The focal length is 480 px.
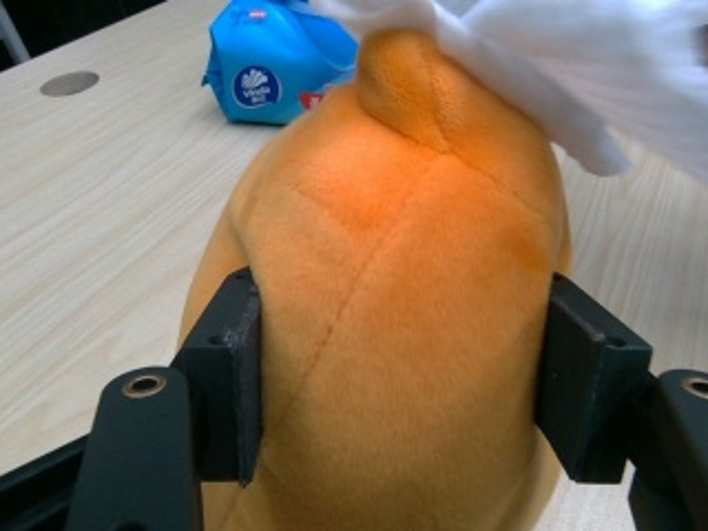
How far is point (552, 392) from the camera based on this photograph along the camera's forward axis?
0.273 feet

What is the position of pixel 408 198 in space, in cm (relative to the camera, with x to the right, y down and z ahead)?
(0.9, -1.2, 8.4)

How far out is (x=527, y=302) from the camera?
0.084 m

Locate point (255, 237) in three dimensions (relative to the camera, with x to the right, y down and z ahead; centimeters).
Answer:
(-1.8, -0.5, 9.0)

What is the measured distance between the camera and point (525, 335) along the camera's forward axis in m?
0.083

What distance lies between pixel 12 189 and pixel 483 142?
13.26 inches

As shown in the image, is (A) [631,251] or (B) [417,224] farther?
(A) [631,251]

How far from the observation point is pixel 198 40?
1.558 feet

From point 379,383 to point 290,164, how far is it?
0.044m

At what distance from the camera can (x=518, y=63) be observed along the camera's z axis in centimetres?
8.7

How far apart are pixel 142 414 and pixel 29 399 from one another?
188 millimetres

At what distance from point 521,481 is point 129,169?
314mm

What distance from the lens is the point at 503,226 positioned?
0.277 feet

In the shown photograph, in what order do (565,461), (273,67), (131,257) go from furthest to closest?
1. (273,67)
2. (131,257)
3. (565,461)

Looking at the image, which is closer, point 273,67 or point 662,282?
point 662,282

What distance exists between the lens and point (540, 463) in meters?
0.093

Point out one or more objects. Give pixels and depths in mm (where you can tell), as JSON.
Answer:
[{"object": "blue pack", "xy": [275, 60], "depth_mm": 314}, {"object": "white tissue", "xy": [589, 76]}, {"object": "orange plush toy", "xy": [401, 321], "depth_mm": 80}, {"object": "table", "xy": [14, 242], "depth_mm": 275}]

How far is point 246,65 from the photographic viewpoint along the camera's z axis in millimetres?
320
